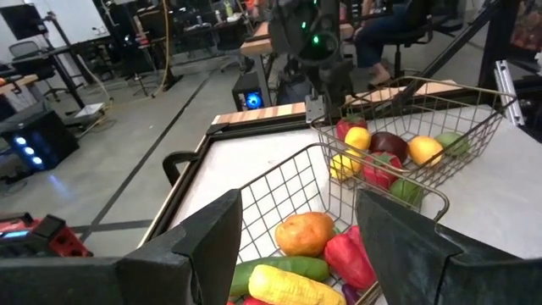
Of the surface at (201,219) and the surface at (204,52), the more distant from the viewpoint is the surface at (204,52).
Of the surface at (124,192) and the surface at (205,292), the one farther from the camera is the surface at (124,192).
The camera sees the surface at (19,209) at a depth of 88.7 in.
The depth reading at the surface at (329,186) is 19.6 in.
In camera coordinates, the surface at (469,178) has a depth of 19.0 in.
